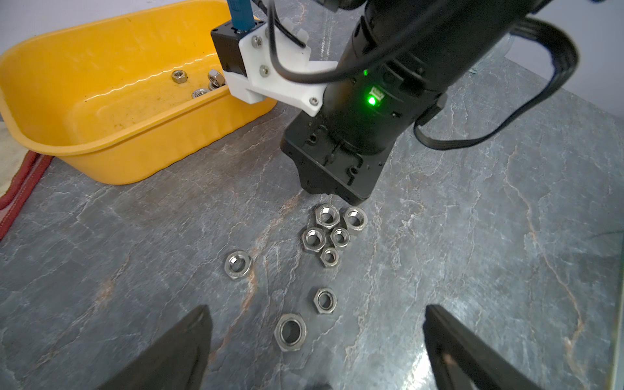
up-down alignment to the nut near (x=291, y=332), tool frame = 8.6 centimetres down
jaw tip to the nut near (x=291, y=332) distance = 10.0 centimetres
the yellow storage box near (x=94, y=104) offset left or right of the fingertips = 26.0 centimetres to the left
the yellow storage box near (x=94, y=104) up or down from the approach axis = up
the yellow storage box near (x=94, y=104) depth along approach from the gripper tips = 21.1 centimetres
